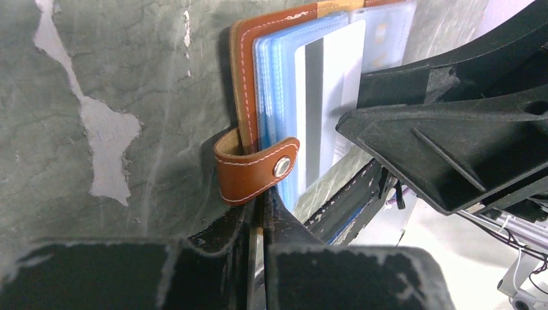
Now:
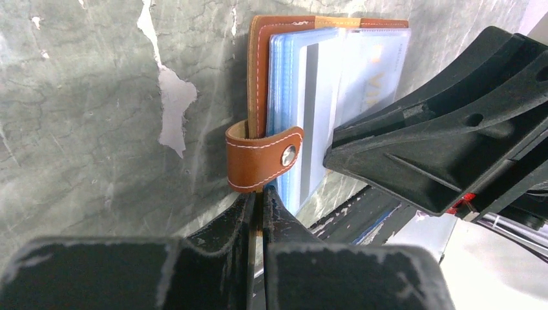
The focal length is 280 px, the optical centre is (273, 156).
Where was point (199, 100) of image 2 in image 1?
[144, 134]
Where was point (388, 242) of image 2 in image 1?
[358, 235]
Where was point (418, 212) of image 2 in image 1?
[386, 202]
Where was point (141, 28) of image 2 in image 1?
[41, 48]
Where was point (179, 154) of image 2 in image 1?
[123, 202]
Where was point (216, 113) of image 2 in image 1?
[169, 145]
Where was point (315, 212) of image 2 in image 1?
hidden
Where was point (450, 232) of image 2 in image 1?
[411, 211]
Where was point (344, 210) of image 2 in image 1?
[318, 217]
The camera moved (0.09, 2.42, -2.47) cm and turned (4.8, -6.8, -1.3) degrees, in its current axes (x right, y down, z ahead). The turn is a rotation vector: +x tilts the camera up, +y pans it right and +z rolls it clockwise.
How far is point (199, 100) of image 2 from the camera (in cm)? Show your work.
Match in image 1: (144, 134)
Lens distortion: small
Without the rotation = (144, 134) rotated by (-4.8, 6.8, 1.3) degrees = (183, 156)
Parallax in y = 156 - 100 = 56 px
Pixels from centre = 156 - 156 = 0 px
Depth = (focal length × move down - pixels from centre × move ahead) / parallax = (280 × 2.42 - 0 × (-2.47)) / 56 = (677.6 - 0) / 56 = 677.6 / 56 = 12.1 cm
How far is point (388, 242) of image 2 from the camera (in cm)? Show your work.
Match in image 1: (358, 235)
Lens distortion: small
Without the rotation = (358, 235) rotated by (-4.8, 6.8, 1.3) degrees = (397, 268)
Parallax in y = 268 - 242 = 26 px
Pixels from centre = 268 - 156 = 112 px
Depth = (focal length × move down - pixels from centre × move ahead) / parallax = (280 × 2.42 - 112 × (-2.47)) / 26 = (677.6 - (-276.64)) / 26 = 954.24 / 26 = 36.7 cm
